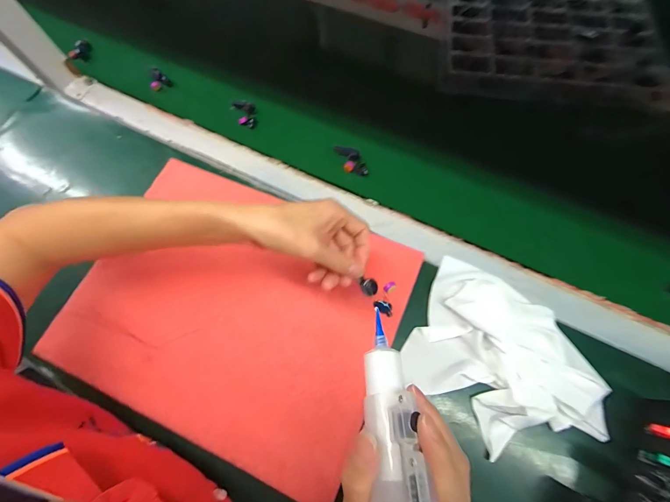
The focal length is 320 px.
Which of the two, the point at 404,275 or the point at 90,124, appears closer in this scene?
the point at 404,275

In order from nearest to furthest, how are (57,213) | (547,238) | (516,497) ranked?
(57,213), (516,497), (547,238)

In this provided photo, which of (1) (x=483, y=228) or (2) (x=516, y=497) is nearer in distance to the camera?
(2) (x=516, y=497)

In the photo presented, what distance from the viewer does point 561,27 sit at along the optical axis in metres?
0.450

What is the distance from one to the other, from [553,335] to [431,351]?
0.119m

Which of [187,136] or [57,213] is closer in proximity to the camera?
[57,213]

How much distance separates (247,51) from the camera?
0.715 m

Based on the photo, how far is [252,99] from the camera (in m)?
0.450

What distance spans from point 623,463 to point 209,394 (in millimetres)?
374

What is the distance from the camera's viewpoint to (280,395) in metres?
0.305

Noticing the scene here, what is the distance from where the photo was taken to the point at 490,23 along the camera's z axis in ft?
1.485

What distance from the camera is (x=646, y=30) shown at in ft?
1.469

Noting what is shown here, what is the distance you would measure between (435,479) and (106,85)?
625mm

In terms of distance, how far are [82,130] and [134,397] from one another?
380 mm

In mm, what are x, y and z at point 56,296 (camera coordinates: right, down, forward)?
(-306, 50, 347)

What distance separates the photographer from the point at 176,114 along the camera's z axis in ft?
1.473

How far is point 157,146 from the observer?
43.3 cm

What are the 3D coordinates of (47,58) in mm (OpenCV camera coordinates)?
(-403, -269, 441)

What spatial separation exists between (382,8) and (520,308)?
20.15 inches

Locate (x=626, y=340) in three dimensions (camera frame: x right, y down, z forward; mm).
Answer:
(295, 90, 320)

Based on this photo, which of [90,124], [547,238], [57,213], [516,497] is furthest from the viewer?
[90,124]

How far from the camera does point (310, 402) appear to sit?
0.298 m

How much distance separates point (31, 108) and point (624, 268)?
812 millimetres
